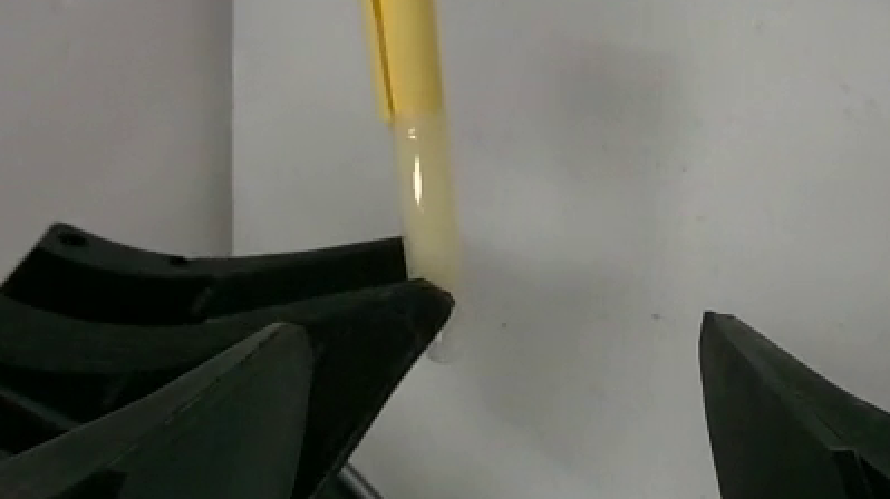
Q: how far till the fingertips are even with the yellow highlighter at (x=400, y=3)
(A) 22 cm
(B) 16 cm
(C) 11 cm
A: C
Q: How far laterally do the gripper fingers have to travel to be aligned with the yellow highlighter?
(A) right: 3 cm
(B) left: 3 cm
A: B
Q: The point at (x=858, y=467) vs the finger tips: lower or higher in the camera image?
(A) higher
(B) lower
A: B
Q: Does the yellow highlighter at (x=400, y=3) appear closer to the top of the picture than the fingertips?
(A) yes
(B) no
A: A
